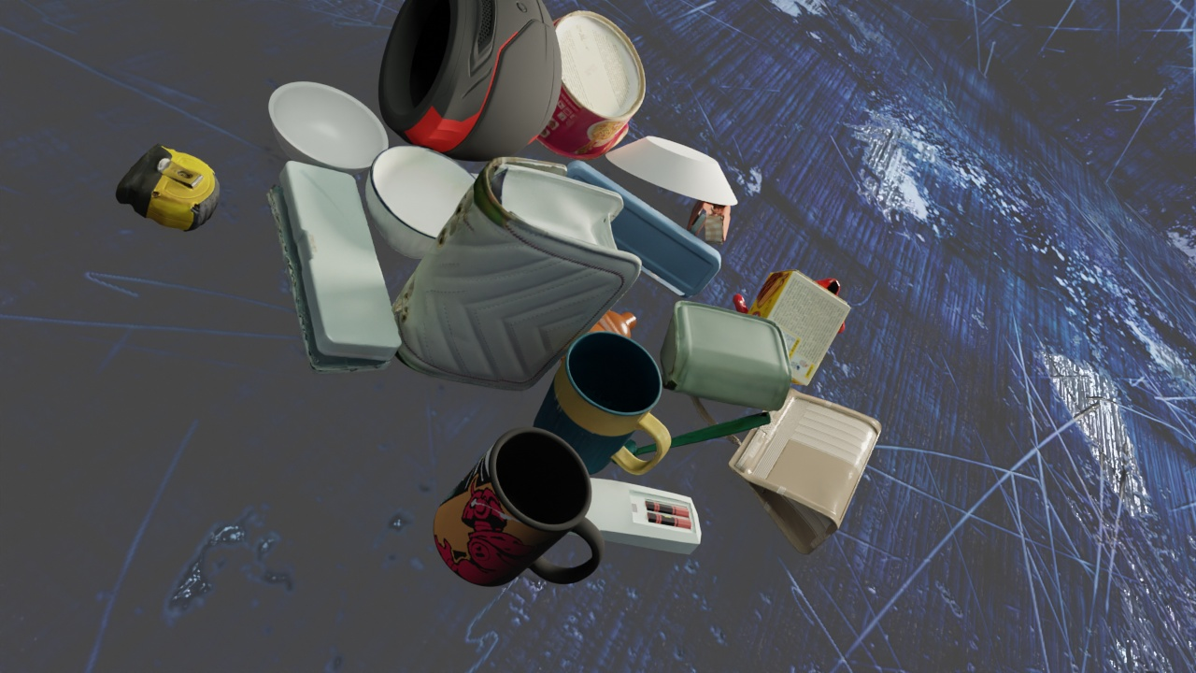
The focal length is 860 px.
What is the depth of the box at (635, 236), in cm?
97.5
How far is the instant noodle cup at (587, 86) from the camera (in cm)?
103.5
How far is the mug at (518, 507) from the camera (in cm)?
63.4
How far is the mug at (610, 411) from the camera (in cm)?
72.3
